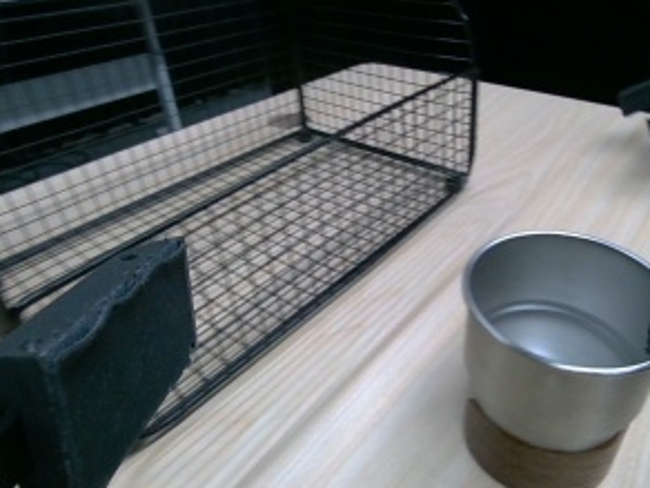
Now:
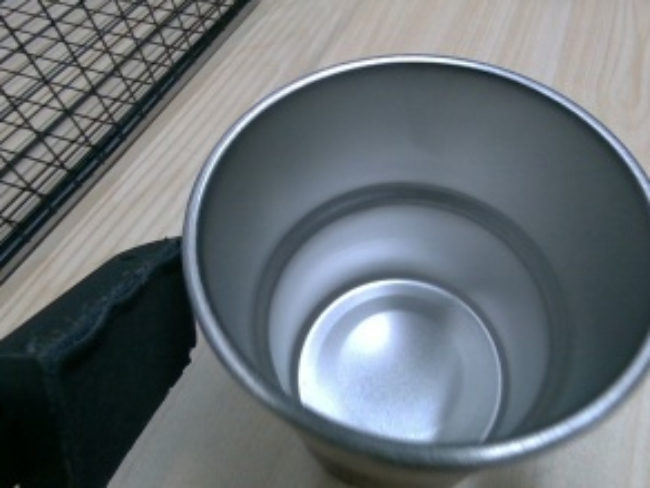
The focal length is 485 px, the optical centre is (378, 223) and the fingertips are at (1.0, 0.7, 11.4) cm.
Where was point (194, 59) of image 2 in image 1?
[414, 227]
